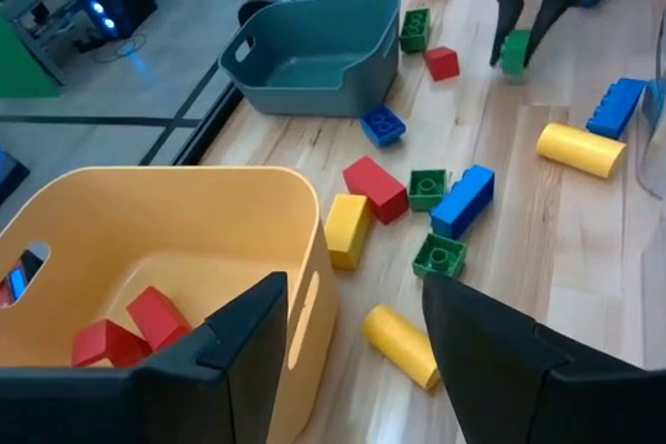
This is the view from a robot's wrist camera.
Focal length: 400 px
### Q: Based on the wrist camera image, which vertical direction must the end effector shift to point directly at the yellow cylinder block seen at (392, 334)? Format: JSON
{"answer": "down"}

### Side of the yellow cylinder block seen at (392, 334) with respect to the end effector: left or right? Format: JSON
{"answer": "right"}

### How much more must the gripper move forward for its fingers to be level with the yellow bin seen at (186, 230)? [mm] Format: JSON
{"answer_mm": 255}

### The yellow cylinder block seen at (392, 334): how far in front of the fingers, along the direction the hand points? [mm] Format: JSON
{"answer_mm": 145}

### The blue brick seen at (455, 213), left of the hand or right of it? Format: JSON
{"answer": "right"}

